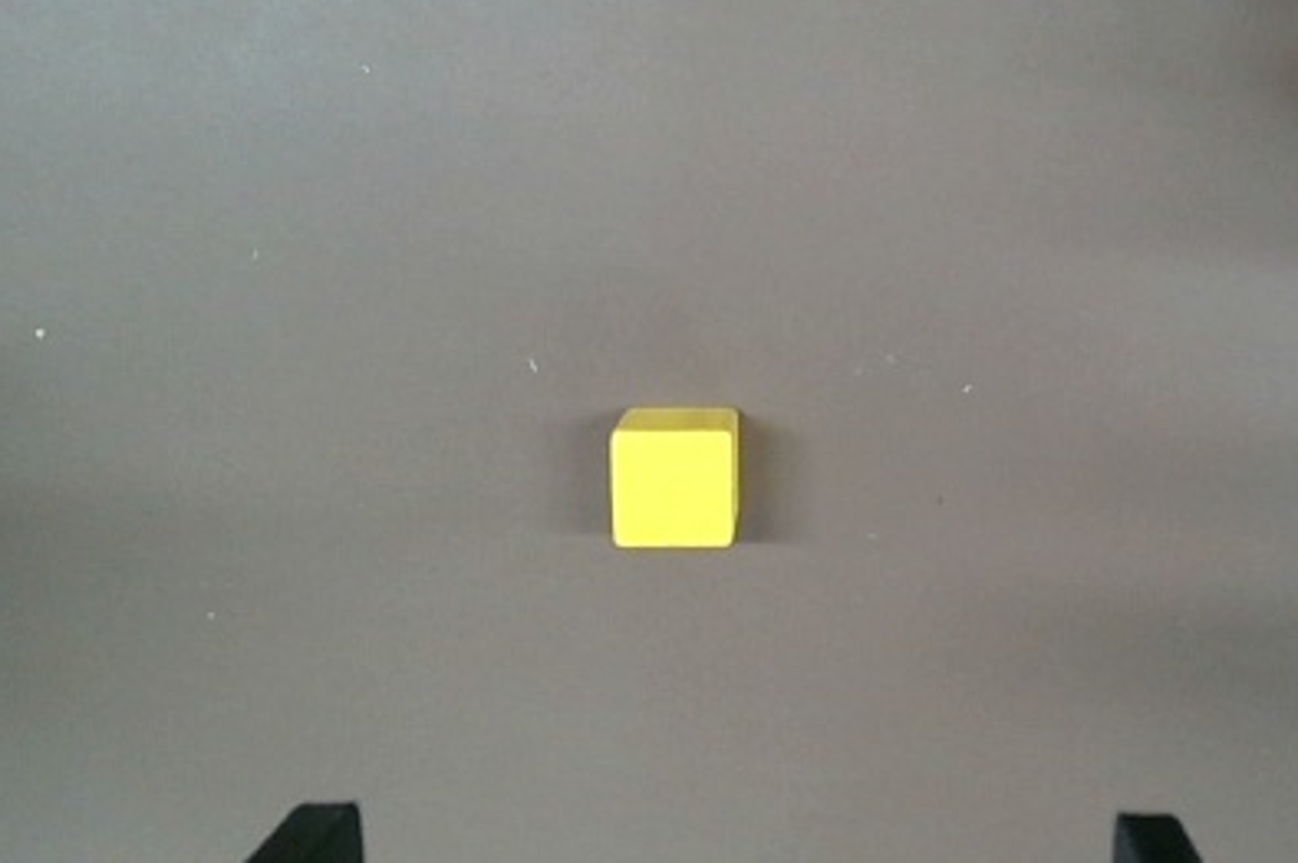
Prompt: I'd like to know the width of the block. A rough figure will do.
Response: 0.05 m

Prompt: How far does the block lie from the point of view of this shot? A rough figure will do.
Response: 0.52 m

